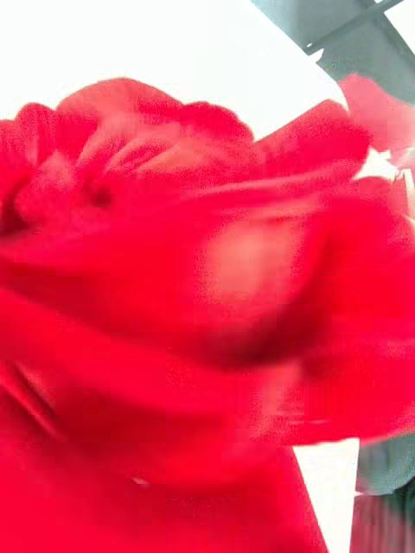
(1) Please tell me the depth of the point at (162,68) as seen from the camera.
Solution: 0.247 metres
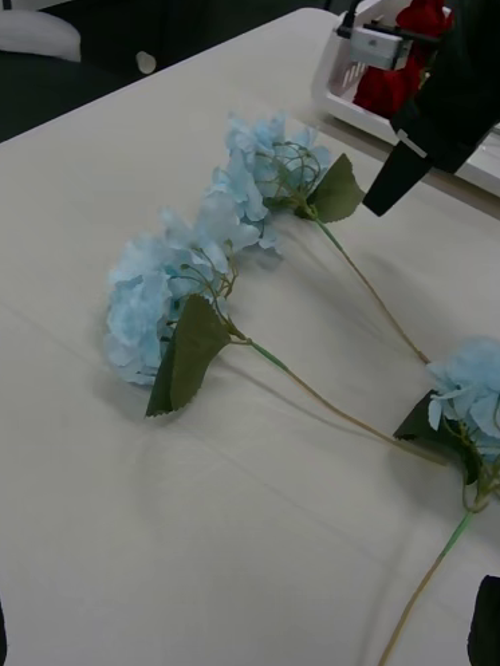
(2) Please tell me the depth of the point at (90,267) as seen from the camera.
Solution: 0.454 metres
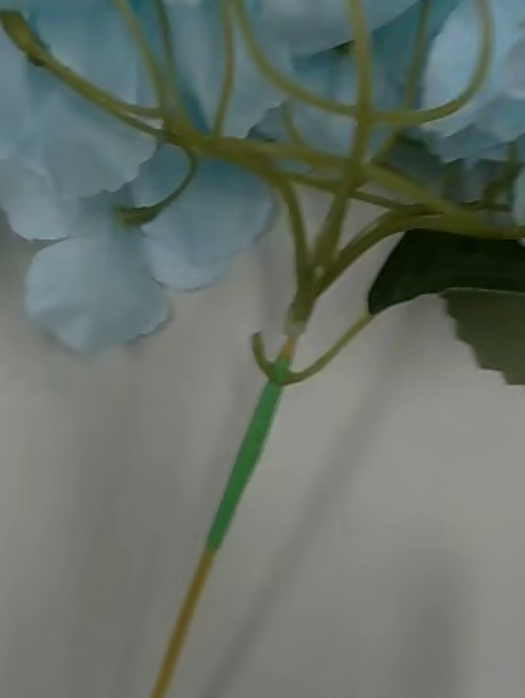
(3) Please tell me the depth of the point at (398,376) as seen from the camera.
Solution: 0.170 metres
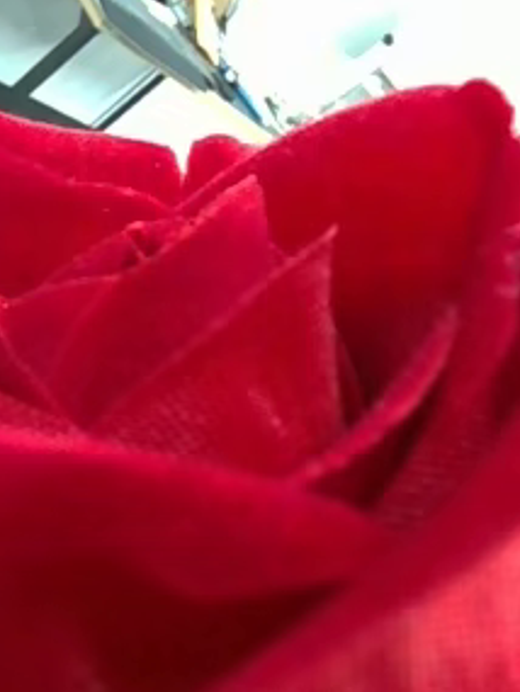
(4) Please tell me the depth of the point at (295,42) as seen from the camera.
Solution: 2.909 metres
